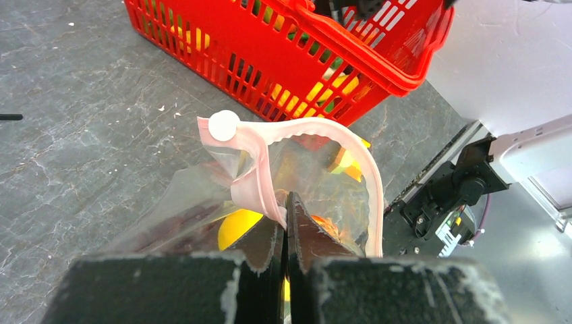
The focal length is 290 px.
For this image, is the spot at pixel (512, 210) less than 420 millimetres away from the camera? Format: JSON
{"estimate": false}

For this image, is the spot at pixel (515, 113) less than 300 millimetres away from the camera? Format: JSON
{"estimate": false}

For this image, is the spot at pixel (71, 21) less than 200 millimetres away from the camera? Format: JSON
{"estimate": false}

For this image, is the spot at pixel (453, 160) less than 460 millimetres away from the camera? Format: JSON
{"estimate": false}

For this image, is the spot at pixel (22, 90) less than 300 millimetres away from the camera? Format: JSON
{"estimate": false}

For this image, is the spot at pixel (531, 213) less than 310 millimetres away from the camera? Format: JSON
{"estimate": false}

